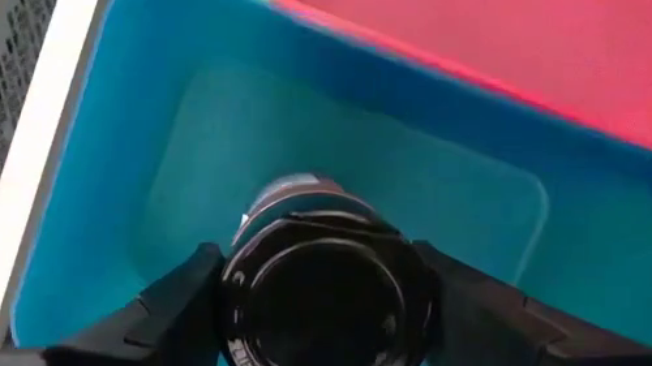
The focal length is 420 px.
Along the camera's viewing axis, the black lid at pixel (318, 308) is 7.6 cm out.
